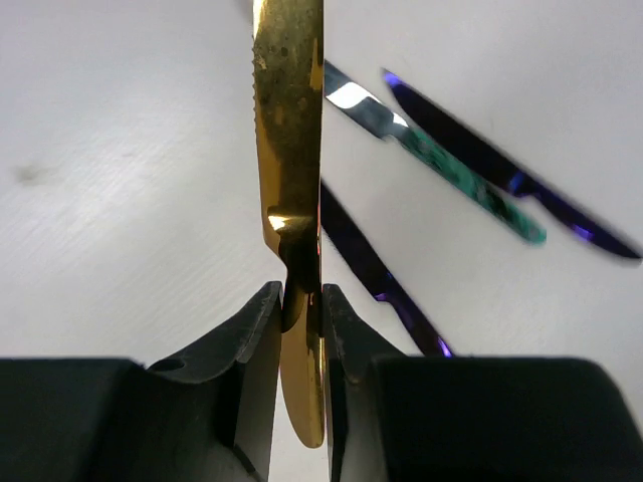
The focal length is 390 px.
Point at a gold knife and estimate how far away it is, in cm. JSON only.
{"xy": [289, 121], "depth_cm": 9.8}
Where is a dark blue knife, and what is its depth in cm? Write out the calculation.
Pixel: (374, 269)
Edge pixels: (363, 285), (386, 268)
Size in the image = √((386 − 363)² + (285 − 268)²) = 29 px
Actual size ≈ 1.7 cm
Depth = focal length × actual size / size in the image = 390 × 1.7 / 29 = 22.9 cm
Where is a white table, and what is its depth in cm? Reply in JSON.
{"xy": [122, 151], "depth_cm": 21.3}
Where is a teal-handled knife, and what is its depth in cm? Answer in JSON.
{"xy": [457, 185], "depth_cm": 23.3}
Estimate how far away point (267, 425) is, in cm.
10.2
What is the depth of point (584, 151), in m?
0.235
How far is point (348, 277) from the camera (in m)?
0.244
